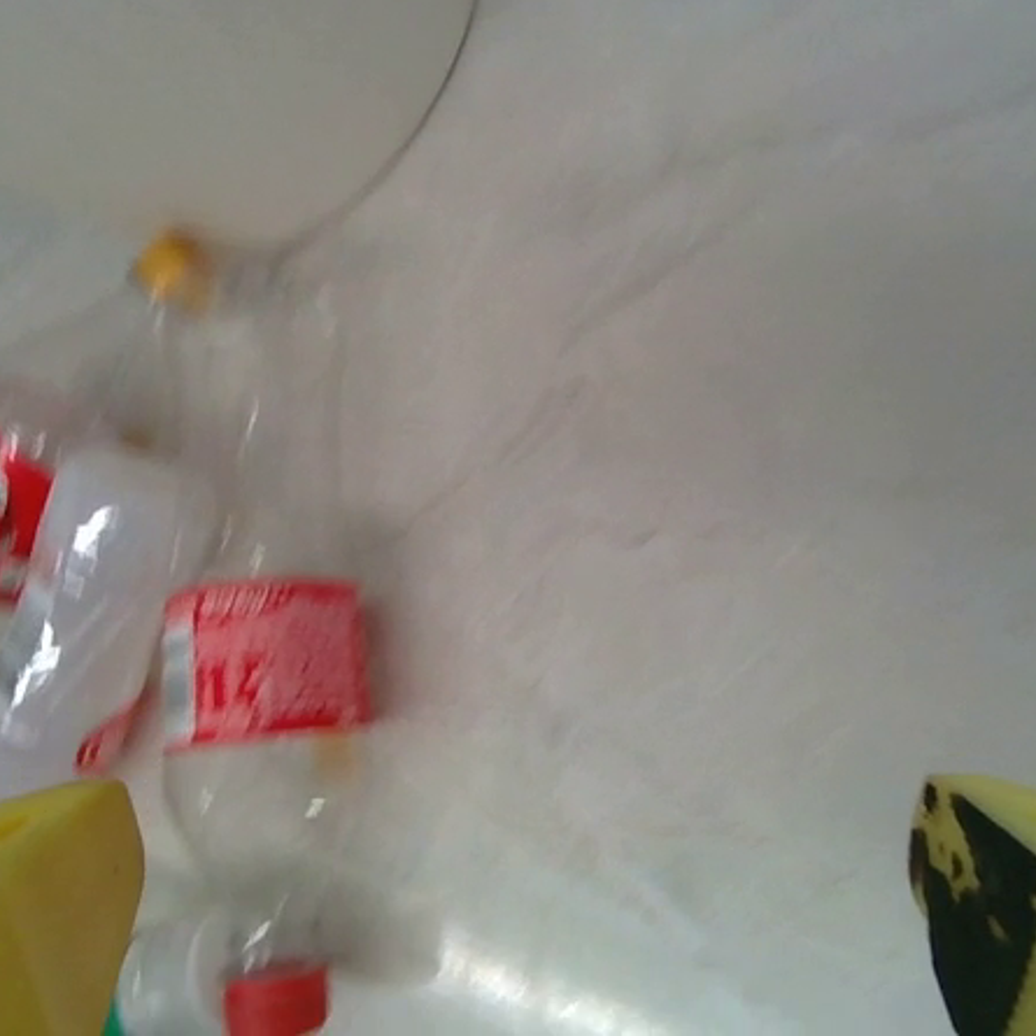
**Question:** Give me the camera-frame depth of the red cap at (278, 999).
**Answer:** Roughly 256 mm

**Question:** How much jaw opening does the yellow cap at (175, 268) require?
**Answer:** Roughly 27 mm

